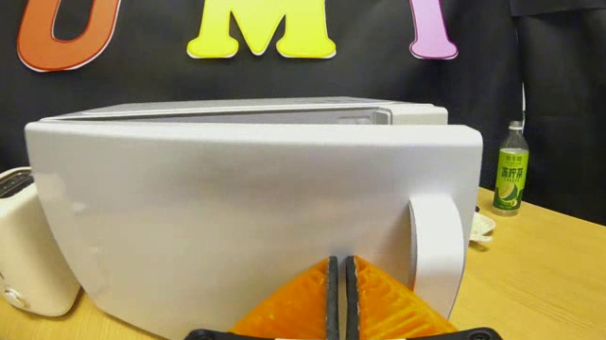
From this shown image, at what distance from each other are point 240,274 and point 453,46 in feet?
2.801

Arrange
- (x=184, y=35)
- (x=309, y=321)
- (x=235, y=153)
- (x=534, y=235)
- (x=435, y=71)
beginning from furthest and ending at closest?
(x=435, y=71) > (x=184, y=35) > (x=534, y=235) > (x=235, y=153) > (x=309, y=321)

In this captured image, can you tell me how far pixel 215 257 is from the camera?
15.1 centimetres

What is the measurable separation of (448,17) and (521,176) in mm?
571

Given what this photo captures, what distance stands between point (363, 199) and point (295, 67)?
560mm

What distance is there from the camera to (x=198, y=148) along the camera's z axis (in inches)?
5.33

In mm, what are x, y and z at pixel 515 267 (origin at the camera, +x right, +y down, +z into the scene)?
(287, 171, 329)

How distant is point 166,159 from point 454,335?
142 millimetres

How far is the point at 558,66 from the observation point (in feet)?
2.121

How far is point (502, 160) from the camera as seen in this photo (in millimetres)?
462

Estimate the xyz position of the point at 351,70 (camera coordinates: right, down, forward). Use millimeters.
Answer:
(109, -263, 661)

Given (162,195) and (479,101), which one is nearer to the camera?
(162,195)

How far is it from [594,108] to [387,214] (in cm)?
96.5

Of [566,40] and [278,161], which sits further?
[566,40]

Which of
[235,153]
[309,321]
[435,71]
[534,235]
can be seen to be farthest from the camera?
[435,71]

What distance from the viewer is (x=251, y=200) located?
0.141 m

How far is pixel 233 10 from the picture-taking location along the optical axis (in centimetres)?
56.2

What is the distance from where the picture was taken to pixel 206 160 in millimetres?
136

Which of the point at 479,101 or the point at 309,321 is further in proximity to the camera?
the point at 479,101

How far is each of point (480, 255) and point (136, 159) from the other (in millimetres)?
444

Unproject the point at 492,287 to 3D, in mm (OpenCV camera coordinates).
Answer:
(227, 181, 302)

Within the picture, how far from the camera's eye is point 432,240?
12.4cm

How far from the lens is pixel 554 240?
368 millimetres
